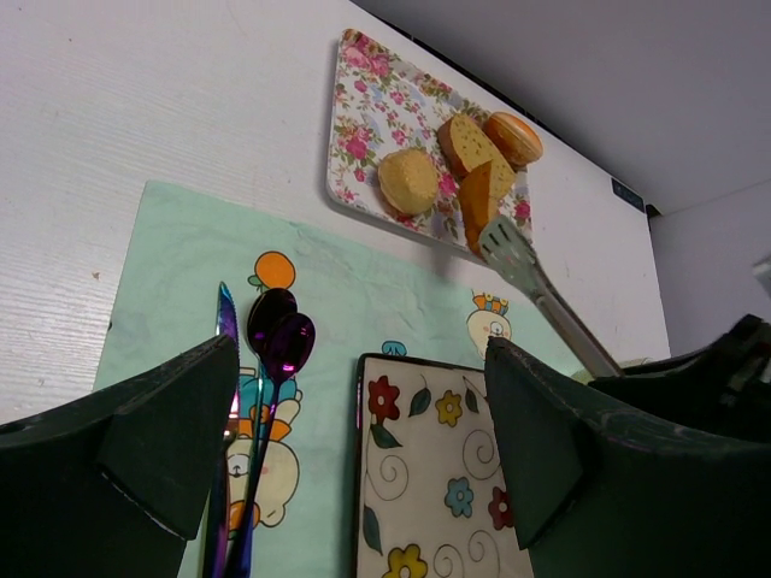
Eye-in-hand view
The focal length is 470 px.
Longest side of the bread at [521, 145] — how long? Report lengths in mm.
around 80 millimetres
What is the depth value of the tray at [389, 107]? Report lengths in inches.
around 20.6 inches
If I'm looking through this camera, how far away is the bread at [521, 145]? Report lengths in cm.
around 58.9 centimetres
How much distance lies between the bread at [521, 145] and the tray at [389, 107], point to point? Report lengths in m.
around 0.179 metres
